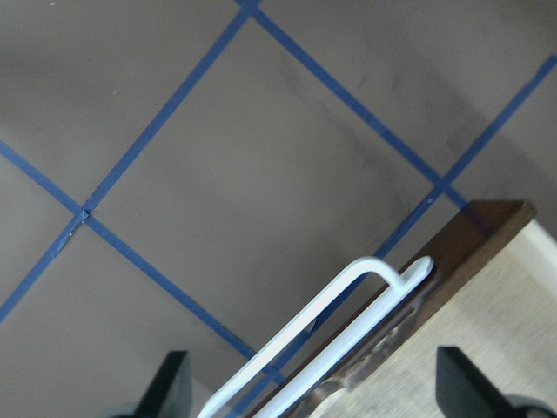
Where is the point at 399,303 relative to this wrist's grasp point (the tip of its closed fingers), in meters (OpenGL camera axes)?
(0.058, 0.003, -0.078)

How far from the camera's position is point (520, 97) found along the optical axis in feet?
1.229

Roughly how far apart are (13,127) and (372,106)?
33.3cm

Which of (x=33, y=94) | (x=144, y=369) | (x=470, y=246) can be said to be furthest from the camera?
(x=144, y=369)

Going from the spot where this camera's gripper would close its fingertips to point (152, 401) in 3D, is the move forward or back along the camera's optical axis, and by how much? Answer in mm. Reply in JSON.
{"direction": "back", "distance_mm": 49}

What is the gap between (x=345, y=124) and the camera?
375 millimetres

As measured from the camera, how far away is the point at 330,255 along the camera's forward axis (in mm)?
390

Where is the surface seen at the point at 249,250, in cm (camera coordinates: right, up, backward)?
(-3.3, -4.2, -38.8)

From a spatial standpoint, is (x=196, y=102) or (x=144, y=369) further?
(x=144, y=369)

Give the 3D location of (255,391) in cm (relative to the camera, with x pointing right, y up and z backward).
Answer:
(-2.8, -18.7, -40.6)

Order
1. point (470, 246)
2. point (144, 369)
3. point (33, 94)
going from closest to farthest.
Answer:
1. point (470, 246)
2. point (33, 94)
3. point (144, 369)

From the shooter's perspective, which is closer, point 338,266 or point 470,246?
point 470,246

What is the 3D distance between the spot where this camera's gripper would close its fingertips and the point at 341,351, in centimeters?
9.3

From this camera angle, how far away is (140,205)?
380 millimetres

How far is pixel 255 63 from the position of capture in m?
0.366

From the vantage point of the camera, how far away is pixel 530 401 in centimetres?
28.0

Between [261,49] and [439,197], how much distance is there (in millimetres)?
217

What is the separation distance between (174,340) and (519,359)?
29.8 centimetres

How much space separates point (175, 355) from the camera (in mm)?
139

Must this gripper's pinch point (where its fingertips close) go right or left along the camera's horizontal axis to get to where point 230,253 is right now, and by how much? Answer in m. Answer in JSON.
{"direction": "left", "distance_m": 0.062}

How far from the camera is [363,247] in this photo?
390 millimetres

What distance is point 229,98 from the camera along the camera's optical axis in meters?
0.370

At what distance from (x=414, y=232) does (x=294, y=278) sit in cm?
12.4

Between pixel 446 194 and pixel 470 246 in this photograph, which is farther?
pixel 446 194

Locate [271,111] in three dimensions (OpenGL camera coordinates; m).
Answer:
(-0.011, 0.088, -0.372)

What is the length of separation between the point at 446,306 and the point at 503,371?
2.46 inches

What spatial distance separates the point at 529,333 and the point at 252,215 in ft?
0.789
